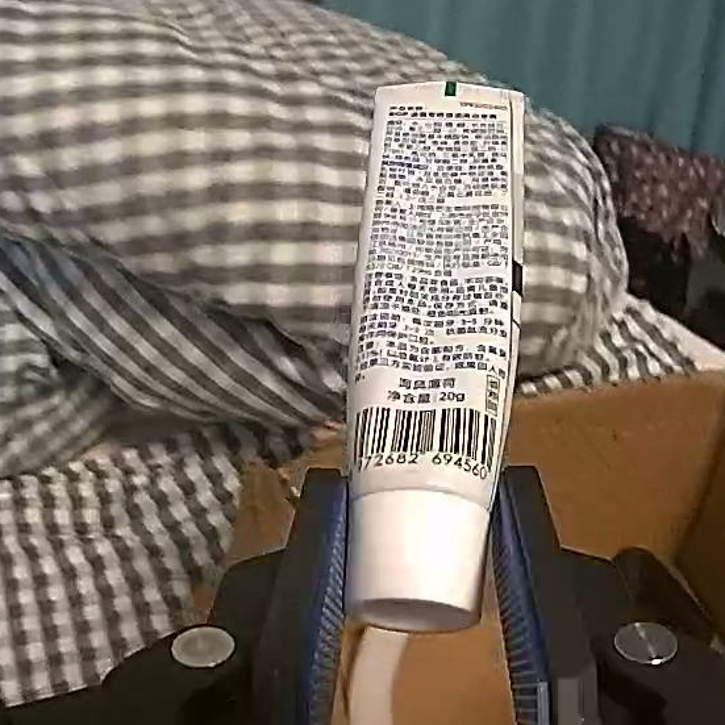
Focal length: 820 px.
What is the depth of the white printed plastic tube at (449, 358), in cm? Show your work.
True size ≈ 2.7 cm
Edge pixels: (348, 351), (518, 363)
Apparent size = √((518 - 348)² + (363 - 351)²) = 170 px
Distance from the camera = focal length · true size / apparent size = 820 · 2.7 / 170 = 13.0 cm
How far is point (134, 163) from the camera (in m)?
0.34
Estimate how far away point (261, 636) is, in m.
0.09
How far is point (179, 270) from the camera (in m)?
0.36
